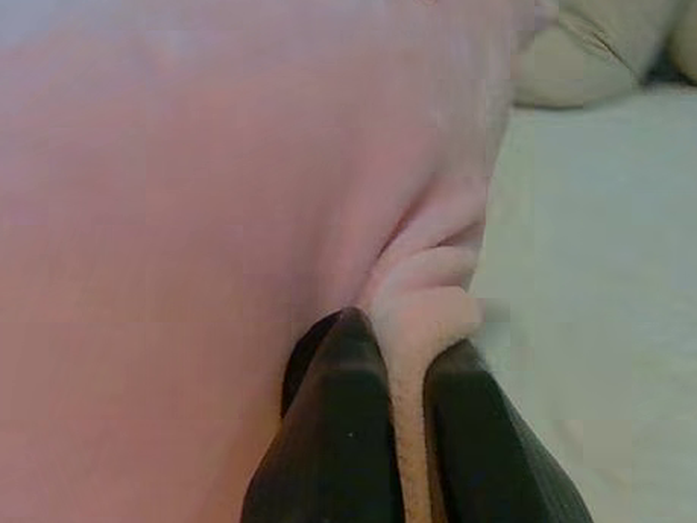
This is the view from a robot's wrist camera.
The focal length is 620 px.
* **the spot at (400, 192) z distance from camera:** 120 millimeters
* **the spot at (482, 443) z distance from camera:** 66 millimeters
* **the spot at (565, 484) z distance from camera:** 67 millimeters
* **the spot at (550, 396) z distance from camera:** 387 millimeters
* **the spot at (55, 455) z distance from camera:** 81 millimeters
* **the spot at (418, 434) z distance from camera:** 72 millimeters
